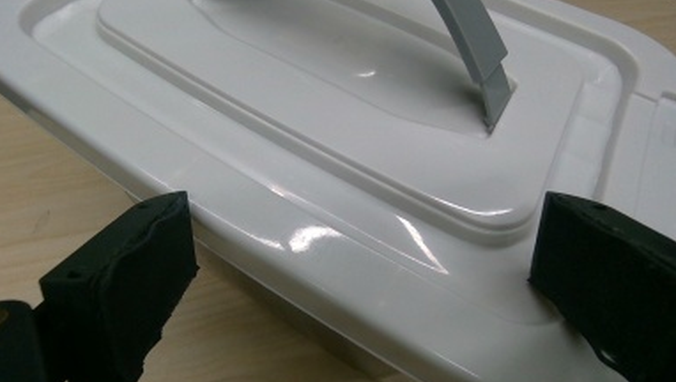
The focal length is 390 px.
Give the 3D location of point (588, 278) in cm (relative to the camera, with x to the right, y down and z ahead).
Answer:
(5.0, 1.8, 7.8)

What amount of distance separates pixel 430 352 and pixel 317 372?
0.134 metres

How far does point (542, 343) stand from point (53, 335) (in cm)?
9.3

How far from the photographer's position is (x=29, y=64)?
0.440ft

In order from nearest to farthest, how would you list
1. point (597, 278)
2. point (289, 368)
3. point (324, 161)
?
point (597, 278) → point (324, 161) → point (289, 368)

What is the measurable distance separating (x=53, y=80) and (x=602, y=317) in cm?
17.0

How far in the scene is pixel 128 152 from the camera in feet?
0.347

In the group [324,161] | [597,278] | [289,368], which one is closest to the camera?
[597,278]

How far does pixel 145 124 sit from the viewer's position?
11.6 centimetres

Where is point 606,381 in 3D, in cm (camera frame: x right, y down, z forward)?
(5.6, 4.0, 8.1)

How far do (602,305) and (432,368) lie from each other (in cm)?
3.6

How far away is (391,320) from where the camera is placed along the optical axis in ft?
0.275

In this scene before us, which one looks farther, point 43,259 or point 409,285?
point 43,259

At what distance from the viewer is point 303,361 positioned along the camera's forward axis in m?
0.199

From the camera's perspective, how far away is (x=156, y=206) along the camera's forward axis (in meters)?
0.082

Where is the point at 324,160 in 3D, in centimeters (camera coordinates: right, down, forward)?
(-0.4, -0.9, 11.6)

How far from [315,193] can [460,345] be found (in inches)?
2.10

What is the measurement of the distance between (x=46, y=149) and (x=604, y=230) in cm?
31.5

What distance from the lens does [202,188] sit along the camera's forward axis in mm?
100

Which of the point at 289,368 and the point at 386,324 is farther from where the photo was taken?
the point at 289,368

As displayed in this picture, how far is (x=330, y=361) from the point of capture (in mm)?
201

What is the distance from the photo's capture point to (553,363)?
0.081 metres

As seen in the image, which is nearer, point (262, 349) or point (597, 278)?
point (597, 278)
